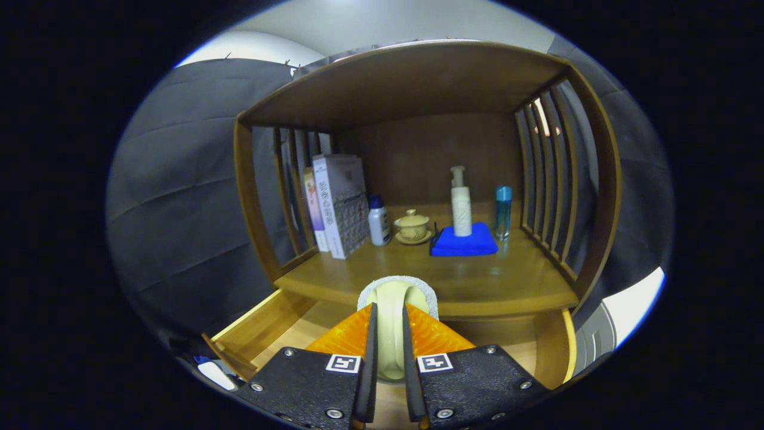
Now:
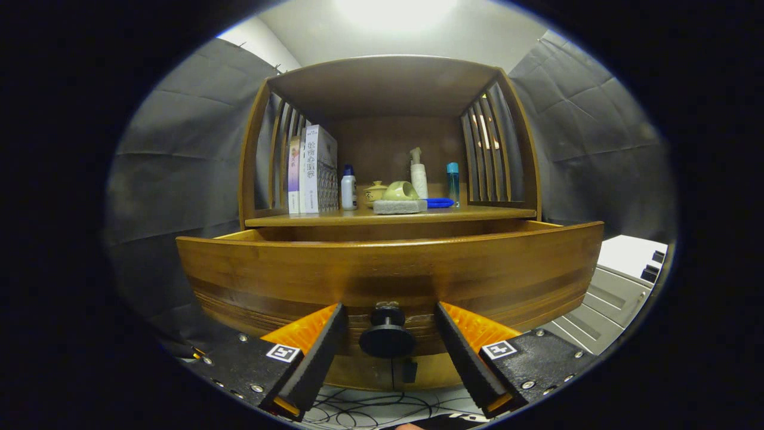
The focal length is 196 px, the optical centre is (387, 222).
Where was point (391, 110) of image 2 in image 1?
[421, 110]
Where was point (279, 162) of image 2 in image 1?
[294, 202]
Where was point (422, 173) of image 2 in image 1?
[466, 199]
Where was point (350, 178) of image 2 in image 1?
[378, 212]
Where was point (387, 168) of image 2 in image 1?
[423, 186]
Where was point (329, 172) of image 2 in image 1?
[354, 205]
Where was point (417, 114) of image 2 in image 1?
[457, 111]
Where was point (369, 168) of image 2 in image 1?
[403, 186]
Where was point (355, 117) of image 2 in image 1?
[380, 122]
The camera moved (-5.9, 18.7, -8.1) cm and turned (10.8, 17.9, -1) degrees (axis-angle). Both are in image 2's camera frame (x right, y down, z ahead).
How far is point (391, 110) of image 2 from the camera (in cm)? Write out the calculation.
In image 1: (421, 110)
Lens distortion: too large to triangulate
Depth ≈ 53.4 cm
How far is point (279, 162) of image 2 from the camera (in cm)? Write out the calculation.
In image 1: (294, 202)
Lens distortion: too large to triangulate
Depth ≈ 40.9 cm
